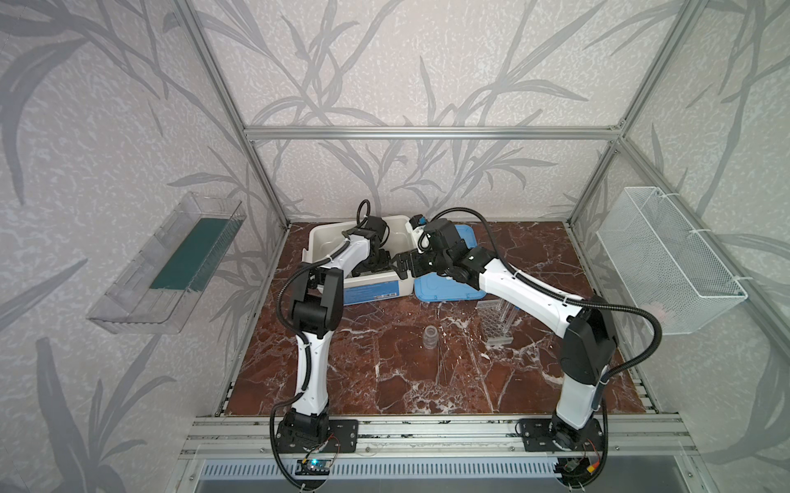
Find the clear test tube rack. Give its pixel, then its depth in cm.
(497, 318), 93.8 cm
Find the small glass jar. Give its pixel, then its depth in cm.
(430, 337), 84.8 cm
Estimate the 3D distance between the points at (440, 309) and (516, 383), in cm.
30.3
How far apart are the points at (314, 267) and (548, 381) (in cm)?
70.1
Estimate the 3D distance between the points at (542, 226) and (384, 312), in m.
0.729
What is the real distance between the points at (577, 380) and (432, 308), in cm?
52.1
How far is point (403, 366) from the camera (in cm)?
87.0
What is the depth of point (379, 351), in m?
0.897
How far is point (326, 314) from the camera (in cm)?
58.7
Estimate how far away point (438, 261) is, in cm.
69.1
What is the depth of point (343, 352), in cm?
89.3
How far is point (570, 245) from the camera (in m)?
1.162
